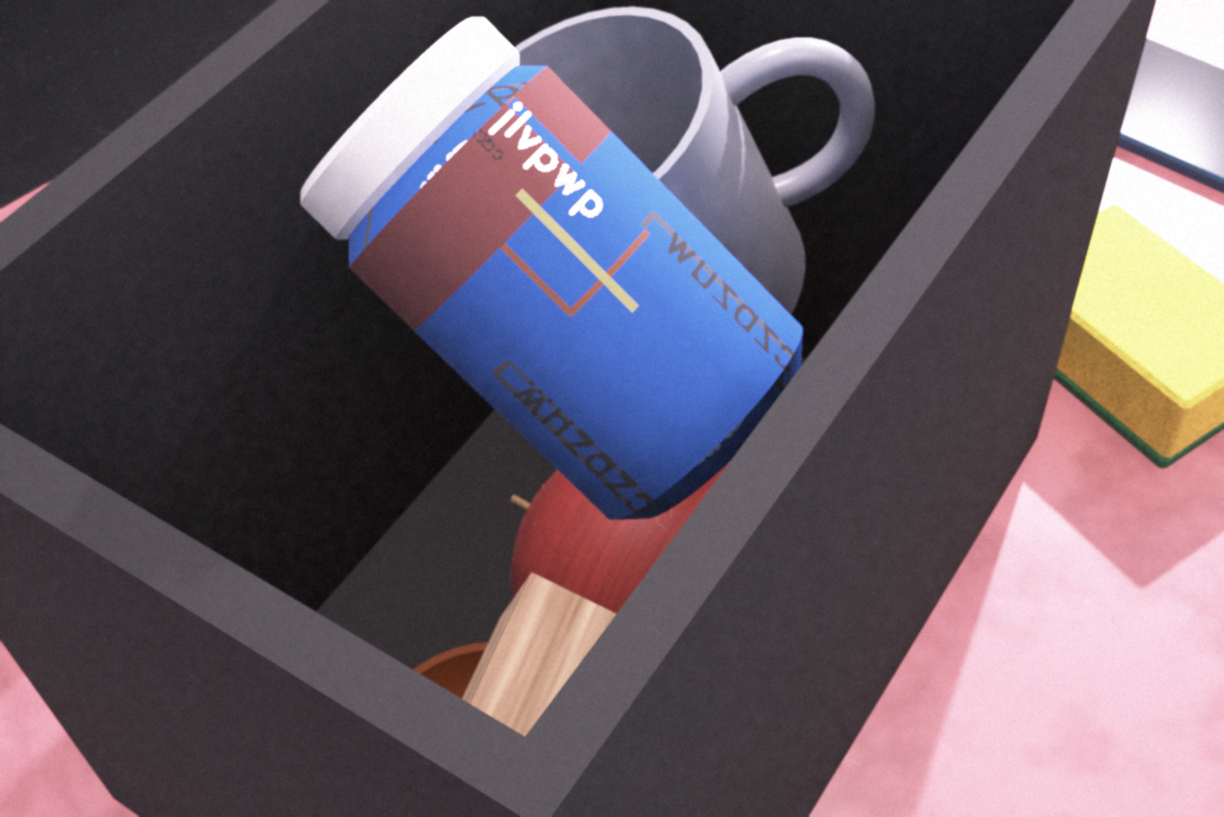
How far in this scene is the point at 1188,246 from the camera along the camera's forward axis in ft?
2.107

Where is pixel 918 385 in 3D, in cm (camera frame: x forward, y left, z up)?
(36.8, -7.5, 0.6)

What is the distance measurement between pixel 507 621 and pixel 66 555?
106mm

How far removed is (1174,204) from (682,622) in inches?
18.05

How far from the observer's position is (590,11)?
0.537 m

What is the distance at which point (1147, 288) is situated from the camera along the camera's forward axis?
57.6cm

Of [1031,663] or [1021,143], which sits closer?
[1021,143]

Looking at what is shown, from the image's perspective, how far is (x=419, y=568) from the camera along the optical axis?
55.5 cm

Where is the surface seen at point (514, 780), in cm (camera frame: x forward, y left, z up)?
(26.7, 1.7, -6.6)

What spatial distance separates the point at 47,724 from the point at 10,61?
176.6 centimetres

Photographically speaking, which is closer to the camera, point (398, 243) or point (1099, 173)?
point (398, 243)

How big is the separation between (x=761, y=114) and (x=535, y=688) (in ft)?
0.816

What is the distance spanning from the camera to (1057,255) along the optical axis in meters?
0.457

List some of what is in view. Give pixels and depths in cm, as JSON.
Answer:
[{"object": "jar", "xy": [556, 274], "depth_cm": 33.0}]

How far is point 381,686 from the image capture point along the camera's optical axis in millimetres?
280

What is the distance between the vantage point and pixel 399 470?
1.822 ft

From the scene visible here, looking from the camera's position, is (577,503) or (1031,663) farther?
(1031,663)

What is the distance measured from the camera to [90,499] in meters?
0.311
